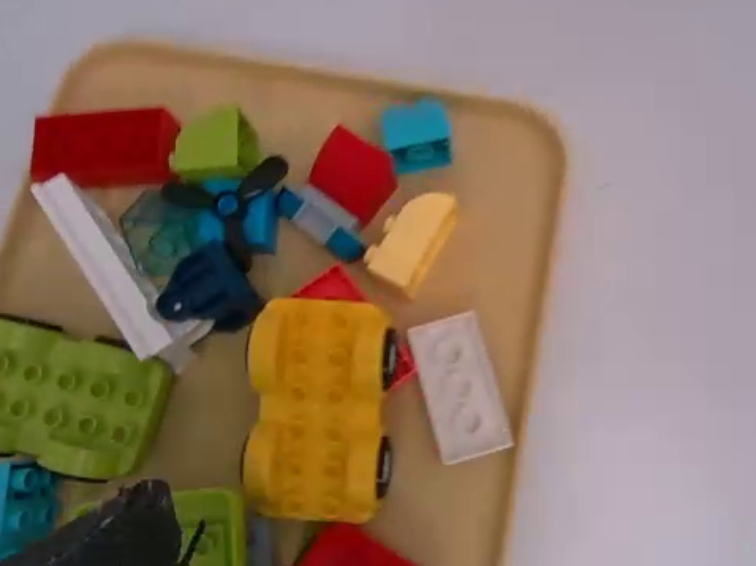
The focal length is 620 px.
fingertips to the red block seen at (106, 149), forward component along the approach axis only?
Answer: 23.0 centimeters
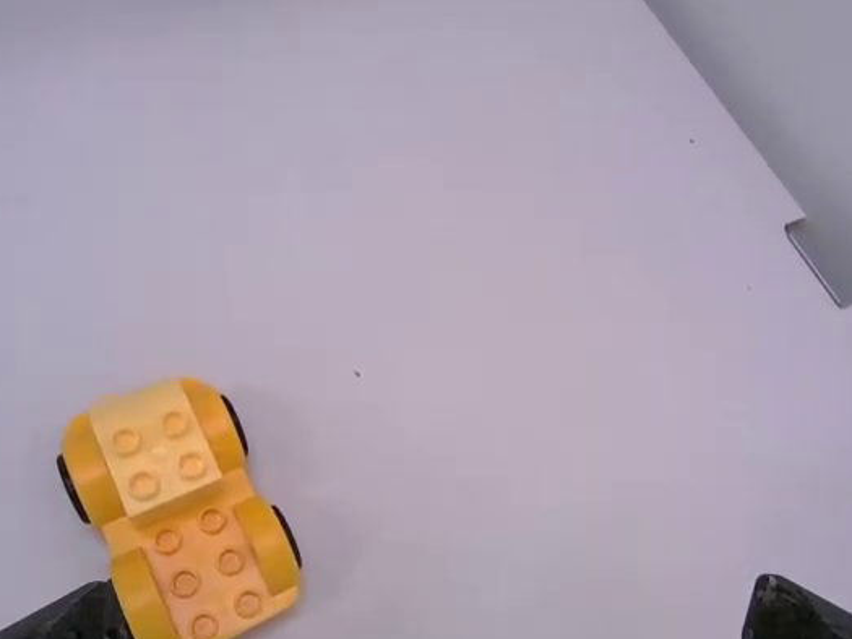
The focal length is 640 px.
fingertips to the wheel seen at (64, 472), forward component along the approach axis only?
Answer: 10.7 centimeters
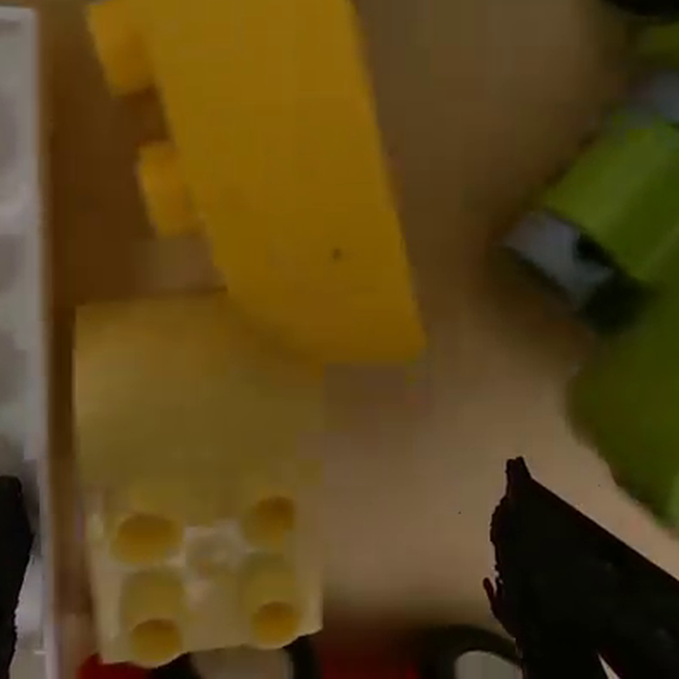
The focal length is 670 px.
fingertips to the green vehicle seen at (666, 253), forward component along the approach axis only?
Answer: 1.6 centimeters
